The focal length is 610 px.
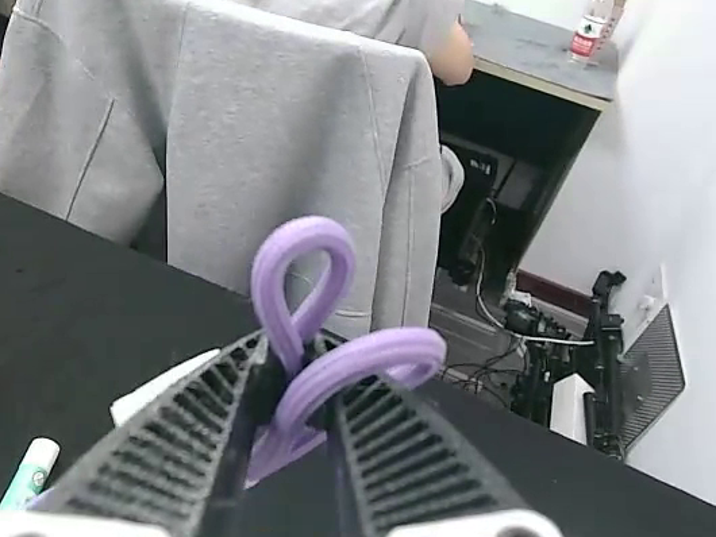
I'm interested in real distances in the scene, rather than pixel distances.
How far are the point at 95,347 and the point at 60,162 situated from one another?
0.875 ft

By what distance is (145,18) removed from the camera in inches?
23.75

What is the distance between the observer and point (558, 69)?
5.437 ft

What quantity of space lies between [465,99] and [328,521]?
158.9 cm

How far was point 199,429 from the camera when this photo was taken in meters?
0.099

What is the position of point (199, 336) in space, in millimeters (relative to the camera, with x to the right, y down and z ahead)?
(-149, 64, 566)

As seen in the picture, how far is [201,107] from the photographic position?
0.601 metres

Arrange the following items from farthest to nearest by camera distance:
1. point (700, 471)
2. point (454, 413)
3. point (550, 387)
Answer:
point (550, 387)
point (700, 471)
point (454, 413)

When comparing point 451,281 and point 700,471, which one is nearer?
point 700,471

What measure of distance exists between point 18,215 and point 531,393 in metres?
1.377

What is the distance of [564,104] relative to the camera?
1773mm

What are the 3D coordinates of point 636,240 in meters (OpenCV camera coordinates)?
(0.842, -0.085, 1.886)

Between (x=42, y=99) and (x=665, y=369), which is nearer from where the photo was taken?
(x=42, y=99)

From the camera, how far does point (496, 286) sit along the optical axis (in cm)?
214.0

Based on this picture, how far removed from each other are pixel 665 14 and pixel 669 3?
2.8cm

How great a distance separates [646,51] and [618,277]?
2.204 ft

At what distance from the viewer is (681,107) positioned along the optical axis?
5.295 feet

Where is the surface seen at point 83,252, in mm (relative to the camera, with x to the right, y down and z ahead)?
(-286, -16, 619)

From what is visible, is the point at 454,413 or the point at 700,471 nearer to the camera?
the point at 454,413

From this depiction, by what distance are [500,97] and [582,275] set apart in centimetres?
65.3

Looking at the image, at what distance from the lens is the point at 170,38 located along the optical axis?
2.023 feet

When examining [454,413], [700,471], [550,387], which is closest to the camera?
[454,413]

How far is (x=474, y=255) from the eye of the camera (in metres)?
2.116
